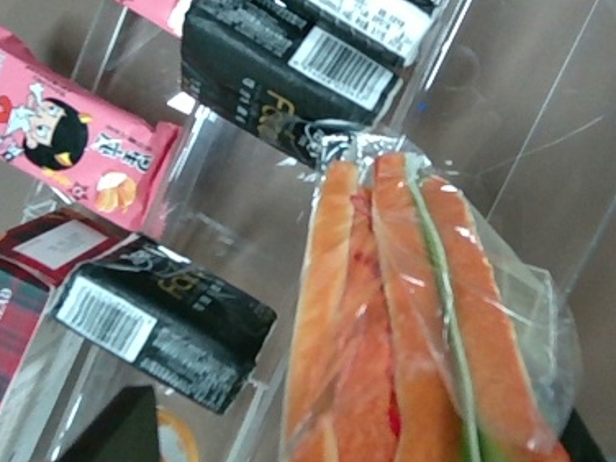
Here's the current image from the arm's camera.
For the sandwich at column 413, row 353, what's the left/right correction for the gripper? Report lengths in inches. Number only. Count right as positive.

+0.6

